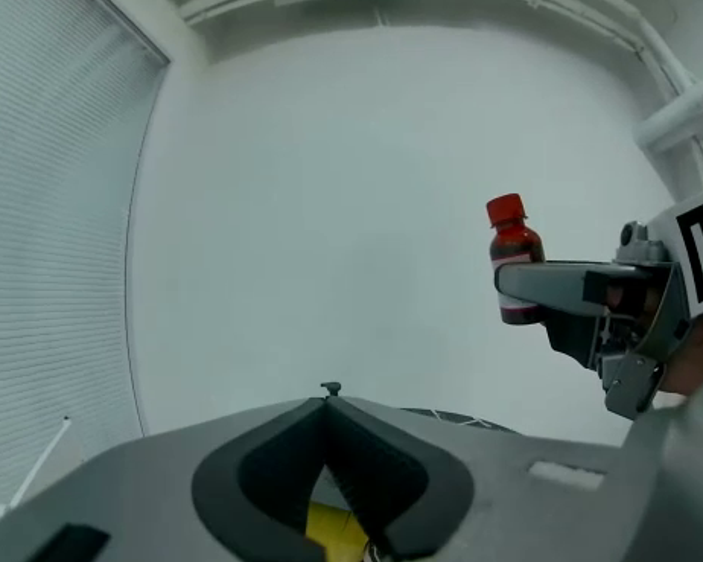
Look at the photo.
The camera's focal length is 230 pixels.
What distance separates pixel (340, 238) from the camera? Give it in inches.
Approximately 34.6 inches.
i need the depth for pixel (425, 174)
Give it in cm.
The depth is 86.0 centimeters.
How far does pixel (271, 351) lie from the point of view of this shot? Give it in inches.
Maybe 35.1 inches.
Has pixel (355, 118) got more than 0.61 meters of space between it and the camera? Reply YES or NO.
YES
